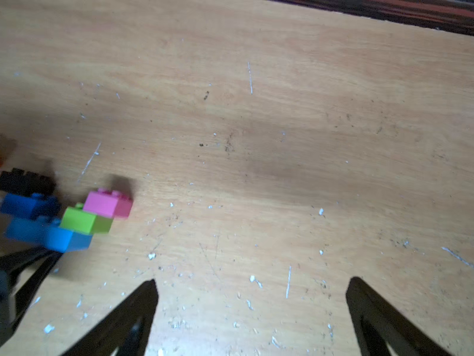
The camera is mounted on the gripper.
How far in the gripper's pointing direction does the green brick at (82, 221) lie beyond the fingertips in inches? roughly 3.6 inches
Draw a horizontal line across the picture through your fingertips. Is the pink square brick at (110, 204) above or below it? above
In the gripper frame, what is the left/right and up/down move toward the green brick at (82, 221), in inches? 6.3 inches left, 1.4 inches down
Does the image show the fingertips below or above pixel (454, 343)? above
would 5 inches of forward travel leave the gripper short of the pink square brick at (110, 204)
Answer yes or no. no
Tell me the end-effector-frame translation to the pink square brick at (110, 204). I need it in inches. 5.5 inches left, 1.0 inches down, 4.1 inches forward
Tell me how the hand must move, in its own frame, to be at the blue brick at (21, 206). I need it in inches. 9.0 inches left, 1.1 inches down, 4.1 inches forward
